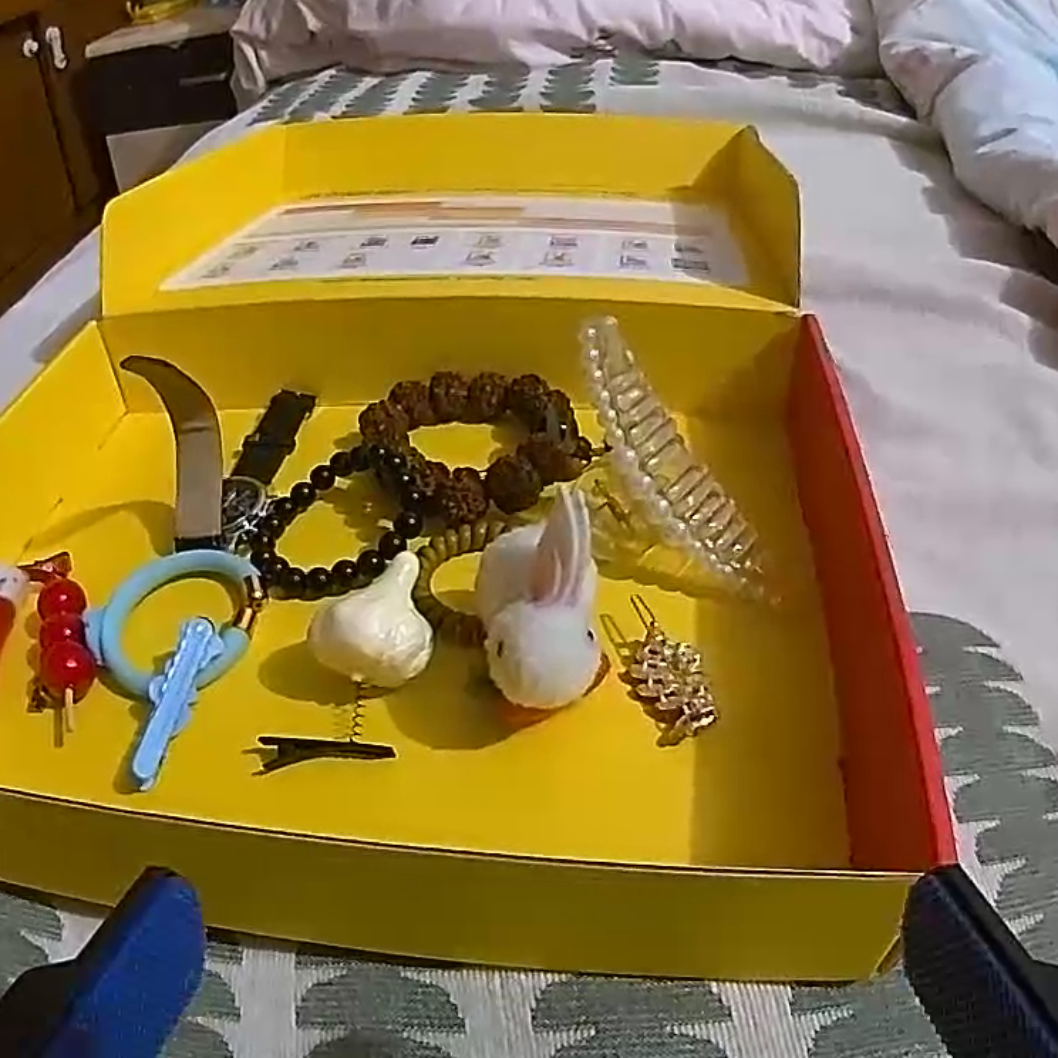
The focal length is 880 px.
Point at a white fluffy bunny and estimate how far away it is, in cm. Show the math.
Pixel: (538, 575)
Endpoints: (527, 526), (550, 708)
Span in pixels = √((550 − 527)² + (708 − 526)²) = 183 px
True span ≈ 5.1 cm
Distance from the camera = focal length × true span ÷ span in pixels = 880 × 5.1 ÷ 183 = 24.5 cm
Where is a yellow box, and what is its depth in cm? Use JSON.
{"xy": [767, 845], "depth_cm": 22.5}
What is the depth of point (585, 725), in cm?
25.2
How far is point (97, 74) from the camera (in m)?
1.223
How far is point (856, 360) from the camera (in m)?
0.393
